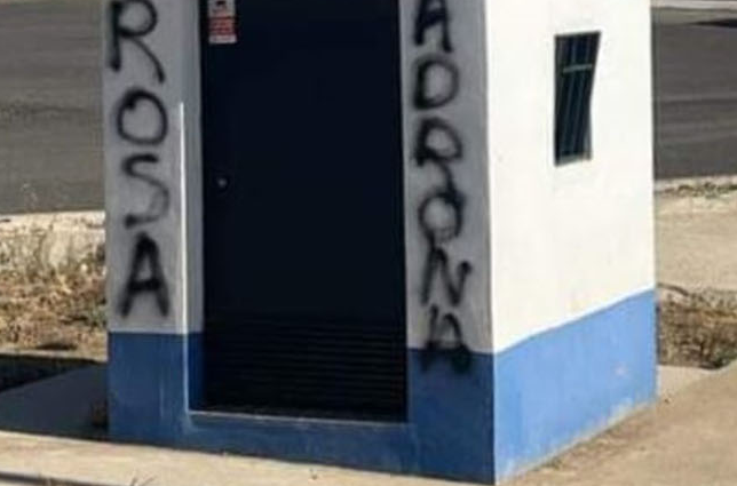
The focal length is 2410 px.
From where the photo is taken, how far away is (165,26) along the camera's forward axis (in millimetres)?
8433

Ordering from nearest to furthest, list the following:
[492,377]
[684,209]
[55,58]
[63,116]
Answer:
[492,377], [684,209], [63,116], [55,58]

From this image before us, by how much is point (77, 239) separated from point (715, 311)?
3.36 m

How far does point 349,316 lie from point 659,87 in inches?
755

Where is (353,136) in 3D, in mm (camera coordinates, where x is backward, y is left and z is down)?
(-8324, 53, -367)

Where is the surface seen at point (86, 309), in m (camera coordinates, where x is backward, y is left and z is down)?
(-11.66, 1.36, 0.32)

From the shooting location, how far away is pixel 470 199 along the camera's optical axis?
26.2 feet

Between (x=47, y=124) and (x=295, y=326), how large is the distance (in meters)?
14.1

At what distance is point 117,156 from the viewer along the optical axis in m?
8.55

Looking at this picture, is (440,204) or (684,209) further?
(684,209)

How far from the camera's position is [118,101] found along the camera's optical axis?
8537 millimetres

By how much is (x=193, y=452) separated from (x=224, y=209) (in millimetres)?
862

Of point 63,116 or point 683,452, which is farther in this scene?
point 63,116

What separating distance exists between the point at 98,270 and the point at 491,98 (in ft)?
16.0

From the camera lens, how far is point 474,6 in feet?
25.9

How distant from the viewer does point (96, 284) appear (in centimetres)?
1219

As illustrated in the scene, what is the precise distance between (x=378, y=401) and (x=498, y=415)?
1.76 ft

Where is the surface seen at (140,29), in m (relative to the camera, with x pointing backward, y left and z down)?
(-8.48, 0.80, -0.75)

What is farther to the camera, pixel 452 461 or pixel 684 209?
pixel 684 209

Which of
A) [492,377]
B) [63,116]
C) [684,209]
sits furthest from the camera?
[63,116]

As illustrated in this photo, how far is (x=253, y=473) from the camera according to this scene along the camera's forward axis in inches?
322

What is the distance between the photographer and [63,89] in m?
26.3

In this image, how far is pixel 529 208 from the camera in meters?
8.22
